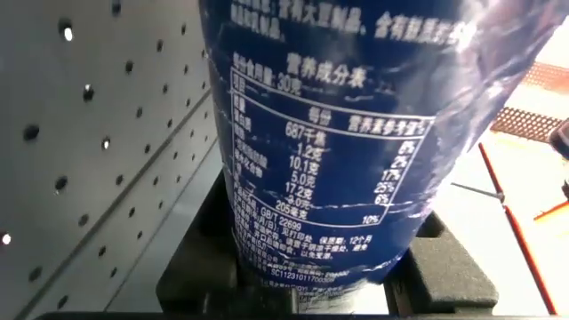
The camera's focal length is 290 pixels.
Which object, the spot at pixel (260,232) or the spot at pixel (91,18), has more distance to the camera?
spot at pixel (91,18)

Is the spot at pixel (410,45) farther from the camera than the spot at pixel (21,96), or is it the other way around?
spot at pixel (21,96)

Looking at this photo, what's the depth of the spot at pixel (289,85), in cm? A rough figure will do. Leave out the unit.
4

How much distance separates the camera from the spot at pixel (179,283), in cm? A rough figure will do. Leave out the unit.
7

